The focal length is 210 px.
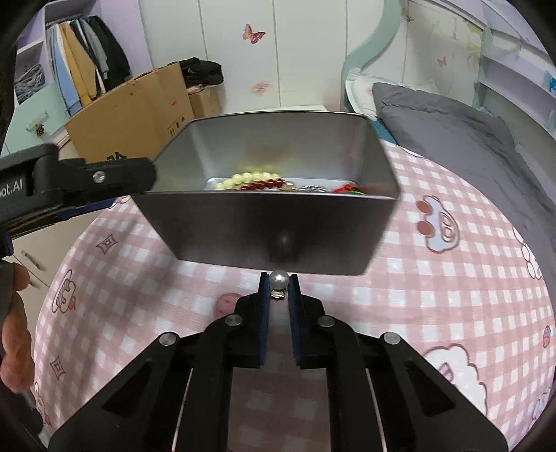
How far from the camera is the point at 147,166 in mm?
97

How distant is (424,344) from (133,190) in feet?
0.60

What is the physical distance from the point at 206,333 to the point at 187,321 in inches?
2.37

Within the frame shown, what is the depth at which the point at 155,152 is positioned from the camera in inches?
24.22

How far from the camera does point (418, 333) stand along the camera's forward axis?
9.8 centimetres

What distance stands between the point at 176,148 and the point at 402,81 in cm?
147.3

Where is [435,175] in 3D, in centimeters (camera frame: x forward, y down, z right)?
(18.9, -5.7, 17.7)

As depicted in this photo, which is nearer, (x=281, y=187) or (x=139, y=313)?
(x=139, y=313)

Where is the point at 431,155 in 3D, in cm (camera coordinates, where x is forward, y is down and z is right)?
(56.8, -24.3, 52.5)

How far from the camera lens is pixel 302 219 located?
0.304 ft

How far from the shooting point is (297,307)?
9.1 centimetres

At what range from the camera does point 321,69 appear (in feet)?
3.21

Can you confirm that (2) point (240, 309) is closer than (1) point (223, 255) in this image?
Yes

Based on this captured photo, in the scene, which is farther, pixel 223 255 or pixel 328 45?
pixel 328 45

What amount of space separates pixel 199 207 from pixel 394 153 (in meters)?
0.22

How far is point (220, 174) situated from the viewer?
0.20 meters

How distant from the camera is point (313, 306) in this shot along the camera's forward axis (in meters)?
0.09

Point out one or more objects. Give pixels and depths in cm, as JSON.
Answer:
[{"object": "tin", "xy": [271, 229], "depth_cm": 10.1}, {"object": "pearl earring", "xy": [279, 280], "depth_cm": 11.7}]
